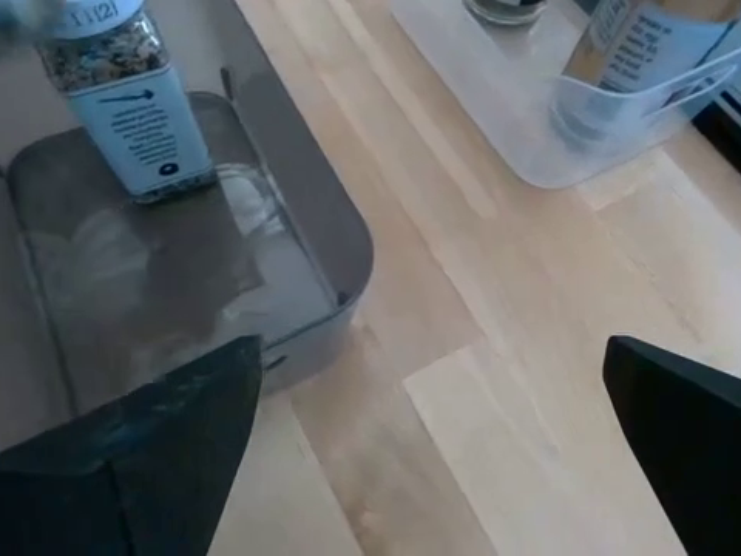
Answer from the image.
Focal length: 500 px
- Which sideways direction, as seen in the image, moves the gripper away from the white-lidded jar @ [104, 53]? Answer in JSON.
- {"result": "right"}
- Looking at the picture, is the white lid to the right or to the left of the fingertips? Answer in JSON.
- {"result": "left"}
